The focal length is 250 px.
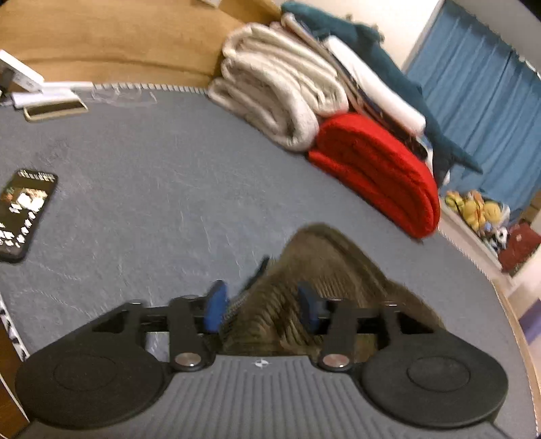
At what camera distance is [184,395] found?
0.150ft

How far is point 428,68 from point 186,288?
2.32 m

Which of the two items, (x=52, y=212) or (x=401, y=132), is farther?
(x=401, y=132)

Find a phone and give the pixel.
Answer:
(25, 214)

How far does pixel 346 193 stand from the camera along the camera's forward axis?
866 mm

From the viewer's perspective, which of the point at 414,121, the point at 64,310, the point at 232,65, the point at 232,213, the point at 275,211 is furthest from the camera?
the point at 232,65

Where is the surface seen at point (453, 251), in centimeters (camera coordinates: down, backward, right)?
(15.0, -110.4, 106.1)

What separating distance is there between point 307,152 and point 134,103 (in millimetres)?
673

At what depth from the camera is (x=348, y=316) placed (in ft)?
0.28

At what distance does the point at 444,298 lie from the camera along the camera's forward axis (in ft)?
1.97

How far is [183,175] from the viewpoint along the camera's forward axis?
0.46 meters

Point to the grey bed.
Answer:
[142, 189]

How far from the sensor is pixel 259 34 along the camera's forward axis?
88.0cm

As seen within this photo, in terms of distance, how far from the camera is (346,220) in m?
0.67

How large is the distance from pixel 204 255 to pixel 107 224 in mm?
140

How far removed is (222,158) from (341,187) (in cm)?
48.7

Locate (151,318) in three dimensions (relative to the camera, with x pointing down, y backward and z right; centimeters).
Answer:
(3.6, -8.4, -4.3)

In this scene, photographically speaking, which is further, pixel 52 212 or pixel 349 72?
pixel 349 72

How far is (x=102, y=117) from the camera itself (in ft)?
1.61
